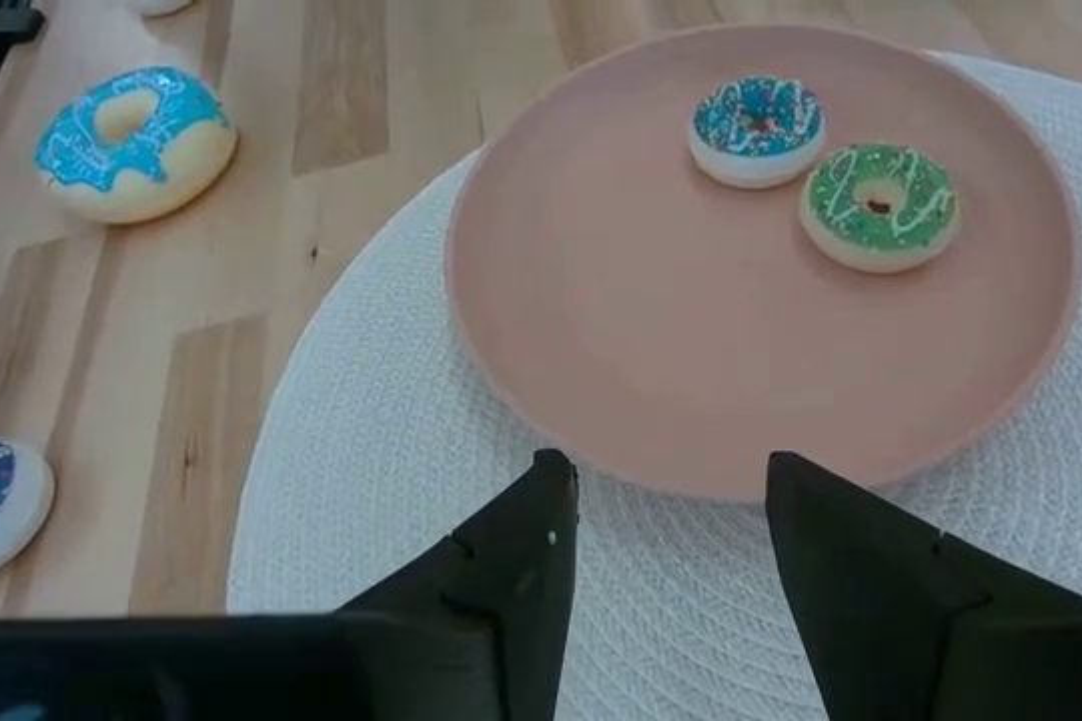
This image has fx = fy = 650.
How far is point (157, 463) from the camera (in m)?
0.224
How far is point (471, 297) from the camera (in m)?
0.208
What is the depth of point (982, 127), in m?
0.218
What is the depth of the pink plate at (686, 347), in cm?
19.3
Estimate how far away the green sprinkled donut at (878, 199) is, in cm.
20.2
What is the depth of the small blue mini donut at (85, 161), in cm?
26.8
